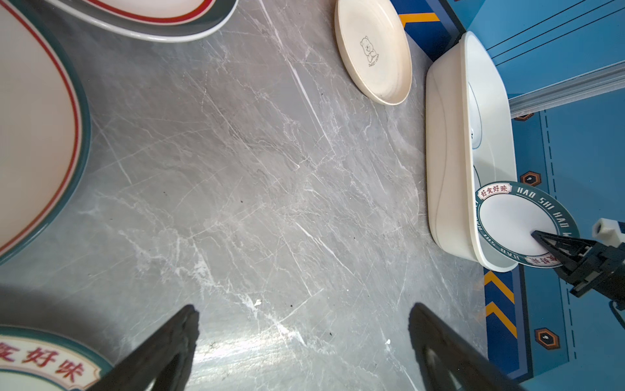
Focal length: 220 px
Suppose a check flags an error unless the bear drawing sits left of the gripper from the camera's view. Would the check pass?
No
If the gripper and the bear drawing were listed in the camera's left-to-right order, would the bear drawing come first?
No
